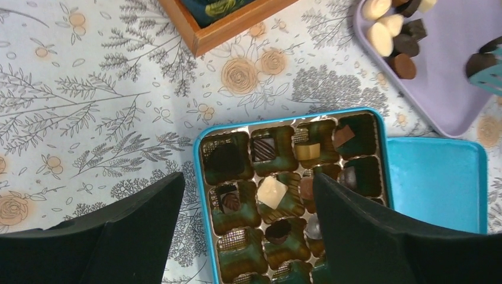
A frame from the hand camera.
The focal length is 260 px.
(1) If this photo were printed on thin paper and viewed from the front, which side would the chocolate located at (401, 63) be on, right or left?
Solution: right
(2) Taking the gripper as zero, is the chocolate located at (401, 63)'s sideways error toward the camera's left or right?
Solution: right
